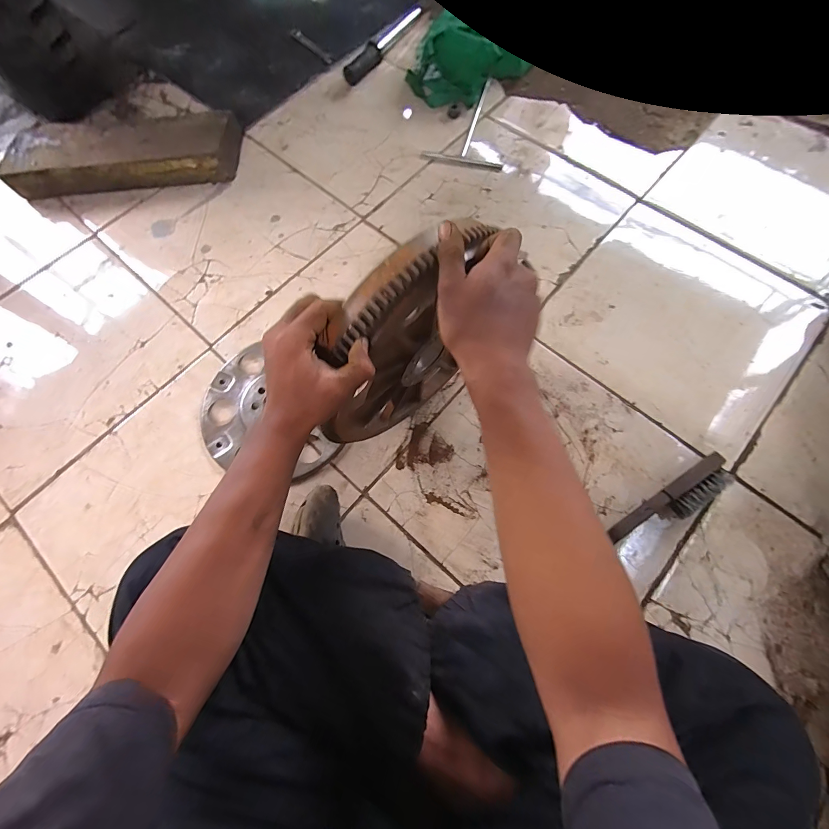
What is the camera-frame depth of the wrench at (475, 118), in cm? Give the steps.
Edges: (488, 80), (487, 171)
Real size across the line of sight ≈ 21.0 cm
Size in the image = sqrt((488 - 487)^2 + (171 - 80)^2) = 91 px
Focal length ≈ 370 px
Distance = focal length * real size / size in the image = 370 * 21.0 / 91 = 85.4 cm
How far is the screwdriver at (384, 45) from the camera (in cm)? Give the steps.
Edges: (345, 81), (421, 6)
Real size across the line of sight ≈ 26.9 cm
Size in the image = sqrt((421 - 345)^2 + (81 - 6)^2) = 107 px
Distance = focal length * real size / size in the image = 370 * 26.9 / 107 = 93.0 cm
